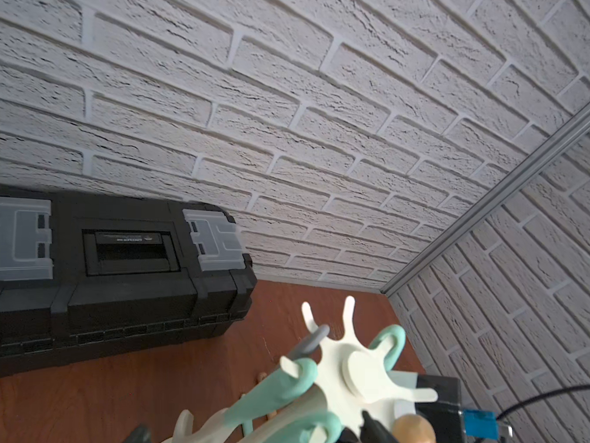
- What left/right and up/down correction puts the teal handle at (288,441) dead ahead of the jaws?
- right 0.016 m and down 0.069 m
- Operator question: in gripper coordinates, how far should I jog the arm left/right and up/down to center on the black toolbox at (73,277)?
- left 0.235 m and down 0.092 m
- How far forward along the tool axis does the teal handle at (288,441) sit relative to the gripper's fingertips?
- 0.043 m
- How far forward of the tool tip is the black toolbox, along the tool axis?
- 0.262 m
